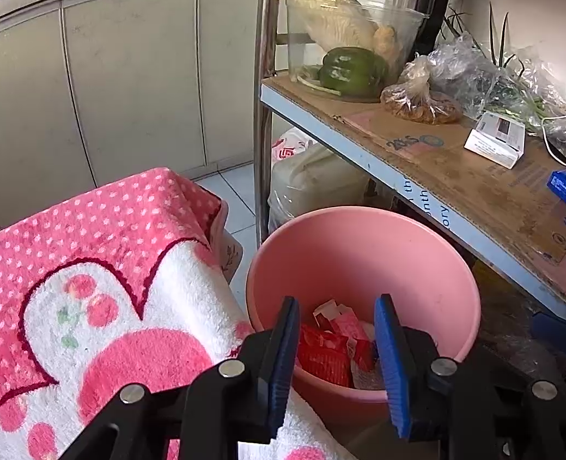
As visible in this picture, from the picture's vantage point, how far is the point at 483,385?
0.064 meters

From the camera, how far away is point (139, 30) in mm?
753

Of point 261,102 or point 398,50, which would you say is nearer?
point 398,50

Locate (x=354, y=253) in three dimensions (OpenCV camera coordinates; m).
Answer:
(0.089, 0.030, 0.414)

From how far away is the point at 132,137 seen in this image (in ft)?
3.097

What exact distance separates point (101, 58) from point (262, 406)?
981mm

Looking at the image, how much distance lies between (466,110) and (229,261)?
42.4 centimetres

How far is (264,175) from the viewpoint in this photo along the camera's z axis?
697mm

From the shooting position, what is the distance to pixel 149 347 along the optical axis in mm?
219

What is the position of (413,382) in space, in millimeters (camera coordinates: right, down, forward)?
(31, 38, 73)

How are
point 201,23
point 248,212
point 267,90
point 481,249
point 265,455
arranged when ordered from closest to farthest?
point 265,455, point 481,249, point 267,90, point 201,23, point 248,212

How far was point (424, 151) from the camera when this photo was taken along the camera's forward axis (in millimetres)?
358

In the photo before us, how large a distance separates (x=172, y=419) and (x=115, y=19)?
97.0 centimetres

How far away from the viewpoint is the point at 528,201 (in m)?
0.289

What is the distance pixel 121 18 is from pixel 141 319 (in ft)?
2.789

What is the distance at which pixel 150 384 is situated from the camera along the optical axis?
0.198 metres

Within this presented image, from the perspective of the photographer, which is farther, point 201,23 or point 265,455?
point 201,23

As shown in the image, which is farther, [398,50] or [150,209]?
[398,50]

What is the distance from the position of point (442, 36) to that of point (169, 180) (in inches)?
21.14

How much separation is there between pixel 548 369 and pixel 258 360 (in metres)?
0.512

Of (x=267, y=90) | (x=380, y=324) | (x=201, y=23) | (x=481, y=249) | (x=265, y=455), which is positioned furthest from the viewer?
(x=201, y=23)

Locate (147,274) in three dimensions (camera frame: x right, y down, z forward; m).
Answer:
(-0.116, 0.037, 0.268)

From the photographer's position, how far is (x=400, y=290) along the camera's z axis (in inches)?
16.24
